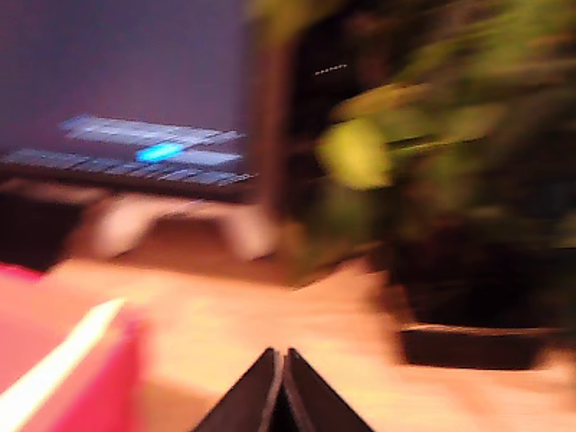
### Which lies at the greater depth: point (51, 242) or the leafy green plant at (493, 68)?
point (51, 242)

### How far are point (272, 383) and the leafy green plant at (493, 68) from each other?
about 32.0 centimetres

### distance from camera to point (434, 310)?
about 54.0 centimetres

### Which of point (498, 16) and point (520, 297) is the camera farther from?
point (520, 297)

